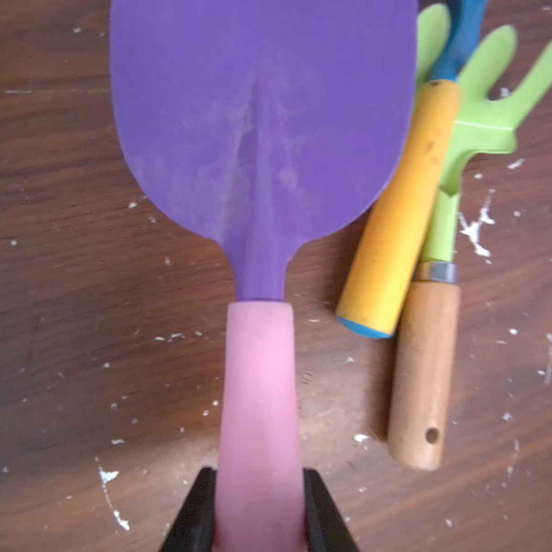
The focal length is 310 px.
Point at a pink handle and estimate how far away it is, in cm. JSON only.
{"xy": [260, 480], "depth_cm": 7.0}
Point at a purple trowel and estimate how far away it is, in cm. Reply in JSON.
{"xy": [262, 94], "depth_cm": 9.0}
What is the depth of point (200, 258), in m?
0.14
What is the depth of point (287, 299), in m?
0.15
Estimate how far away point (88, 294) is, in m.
0.14
